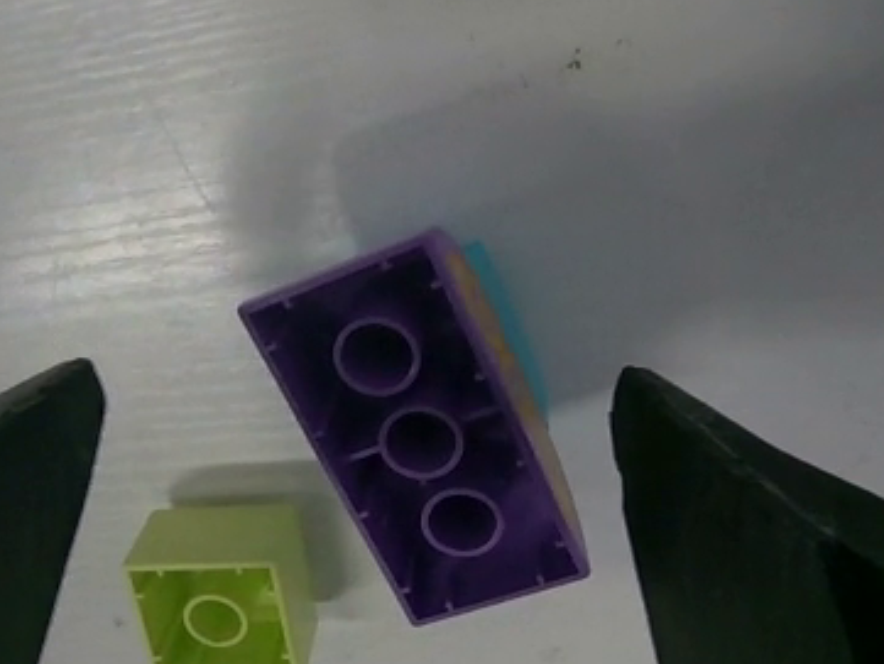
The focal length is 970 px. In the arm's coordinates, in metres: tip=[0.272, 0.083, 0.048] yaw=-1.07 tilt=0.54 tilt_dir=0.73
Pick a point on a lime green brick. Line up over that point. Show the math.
Lime green brick: at (216, 574)
Going straight down, the gripper lands at: (351, 388)
Error right in the image ≈ -0.033 m
Error up in the image ≈ -0.056 m
Image right, in the arm's axes = (cos(yaw), sin(yaw)) = (cos(-1.07), sin(-1.07)) = (0.480, -0.877)
Image up, in the arm's axes = (-sin(yaw), cos(yaw)) = (0.877, 0.480)
Move = error right × image right + error up × image up = -0.033 × (0.480, -0.877) + (-0.056) × (0.877, 0.480) = (-0.065, 0.002) m
Goal = tip + move = (0.272, 0.083) + (-0.065, 0.002) = (0.207, 0.085) m
Length of the move = √((-0.065)² + 0.002²) = 0.065 m
Lined up before moving (within 0.02 m)? 0.065 ≥ 0.02, so no
